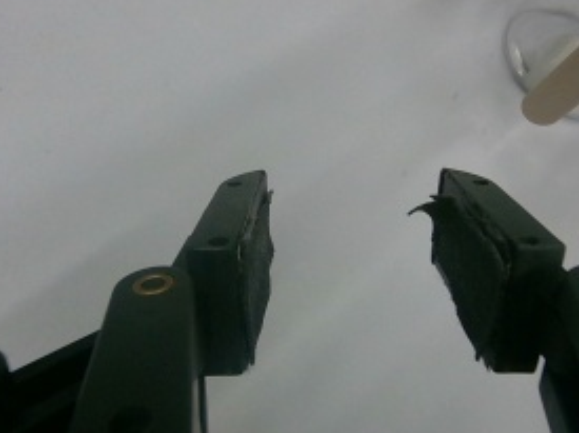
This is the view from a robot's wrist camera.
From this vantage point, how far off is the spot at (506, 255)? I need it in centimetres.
7.5 centimetres

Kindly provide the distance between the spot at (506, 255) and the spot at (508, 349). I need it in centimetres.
1.8 centimetres

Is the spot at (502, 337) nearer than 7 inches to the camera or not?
yes

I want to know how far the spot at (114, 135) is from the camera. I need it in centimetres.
19.0 centimetres

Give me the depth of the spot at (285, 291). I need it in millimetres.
181 millimetres

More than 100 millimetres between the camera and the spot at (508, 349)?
no

